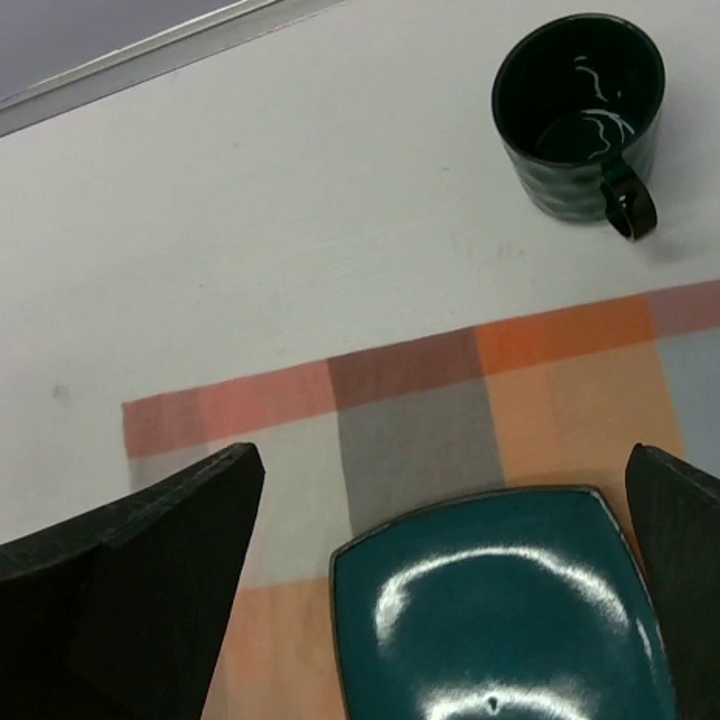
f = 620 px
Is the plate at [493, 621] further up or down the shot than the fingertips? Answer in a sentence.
In the shot, the plate at [493, 621] appears further down.
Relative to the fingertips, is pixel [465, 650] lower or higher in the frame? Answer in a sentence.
Pixel [465, 650] is lower in the frame.
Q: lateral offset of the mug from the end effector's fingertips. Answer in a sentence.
Centering the tool tip on the mug calls for a sideways translation of 8.5 cm to the right.
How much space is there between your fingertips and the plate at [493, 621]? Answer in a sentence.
From the fingertips, the distance to the plate comes to 22.5 cm.
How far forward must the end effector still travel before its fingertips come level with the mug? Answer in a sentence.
Along the tool axis, the mug sits beyond the tool tip by 29.5 cm.
